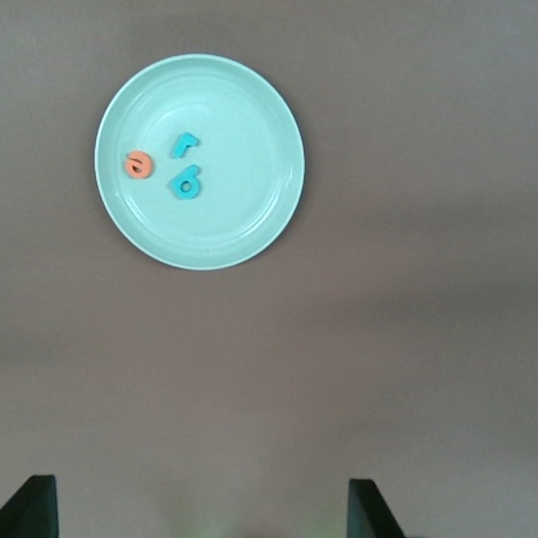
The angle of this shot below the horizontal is 73 degrees.
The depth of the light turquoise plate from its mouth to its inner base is 20 mm.
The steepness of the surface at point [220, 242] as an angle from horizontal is 22 degrees.
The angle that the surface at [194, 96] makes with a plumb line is 82 degrees.
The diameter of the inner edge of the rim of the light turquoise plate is 189 mm.
